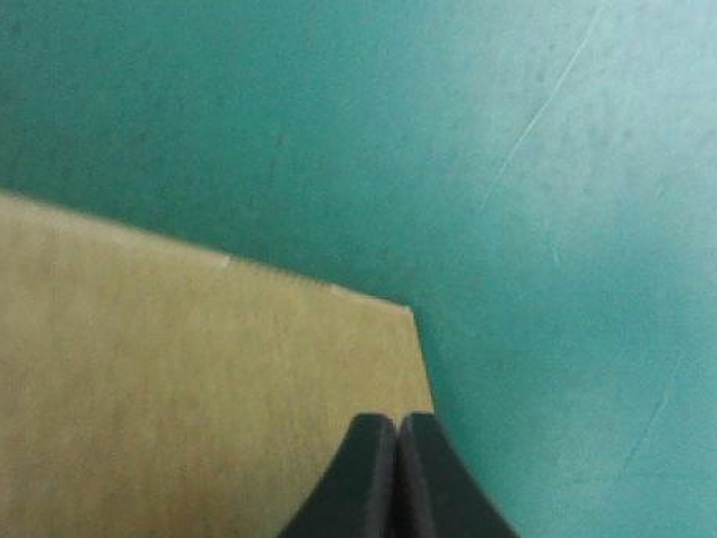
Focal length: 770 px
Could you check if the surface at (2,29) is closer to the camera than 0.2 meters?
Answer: No
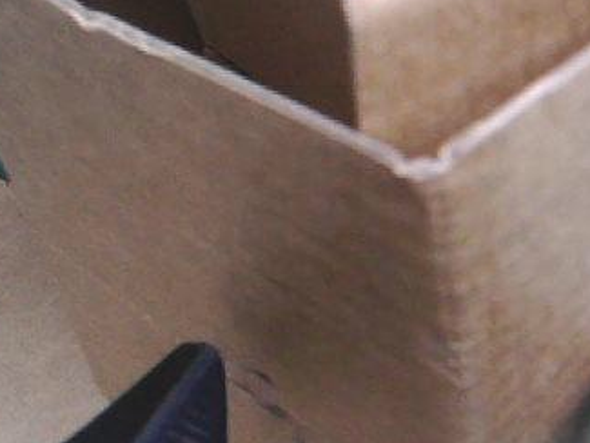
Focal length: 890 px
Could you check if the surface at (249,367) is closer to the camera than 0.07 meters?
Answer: No
